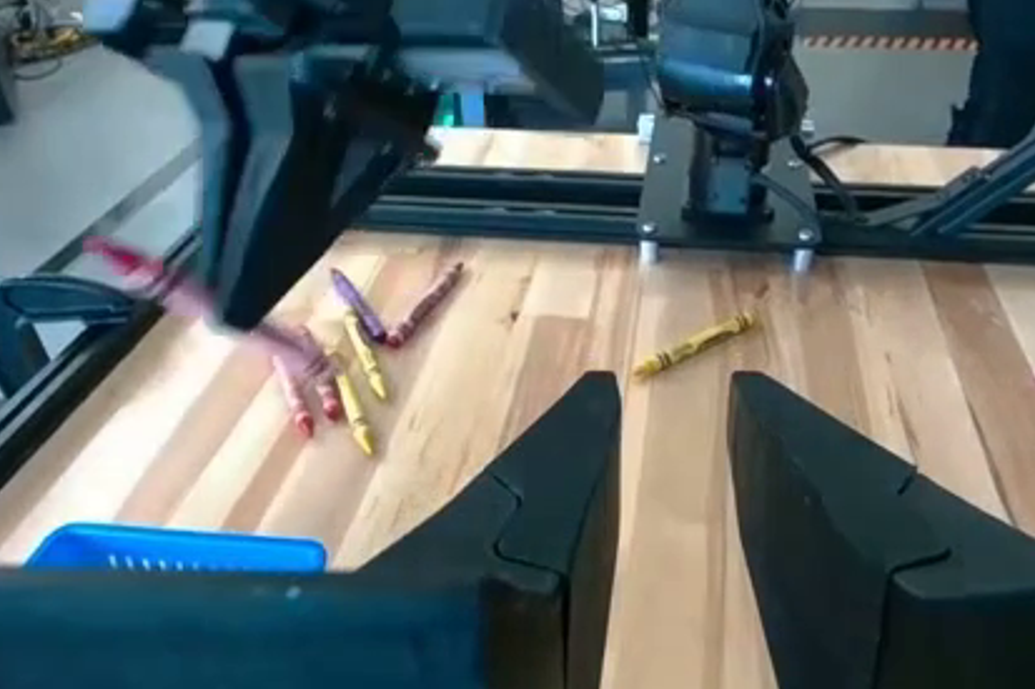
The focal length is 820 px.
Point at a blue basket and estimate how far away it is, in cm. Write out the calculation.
Location: (88, 544)
Endpoints: (39, 546), (324, 550)
Span in the image = sqrt((324 - 39)**2 + (550 - 546)**2) = 285 px
True span ~ 11.3 cm
Depth = focal length * true span / span in the image = 820 * 11.3 / 285 = 32.5 cm
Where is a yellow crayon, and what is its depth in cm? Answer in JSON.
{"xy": [740, 324], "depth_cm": 50.5}
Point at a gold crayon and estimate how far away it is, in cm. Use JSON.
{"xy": [344, 387], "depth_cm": 46.1}
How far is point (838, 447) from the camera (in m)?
0.081
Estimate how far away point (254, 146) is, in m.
0.226
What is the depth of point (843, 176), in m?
0.660
